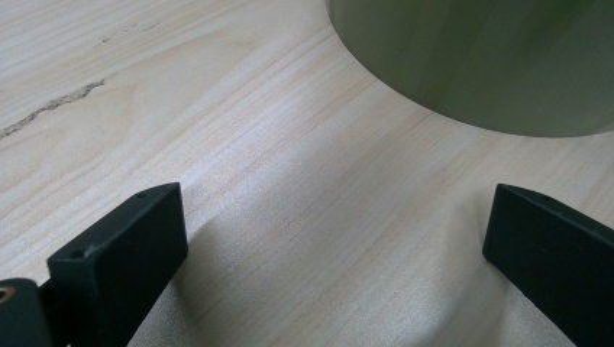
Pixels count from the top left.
Is pixel (539,42) nearer the camera than pixel (70,149), or is it the reverse?

pixel (539,42)

Tell me if pixel (491,273) is farther away than pixel (364,60). Reply YES or NO.

NO.

Estimate depth: pixel (384,217). Answer in inches. Just the number.

4.1

Q: distance between pixel (70,149) and pixel (173,100) in inches? Just the number.

1.6

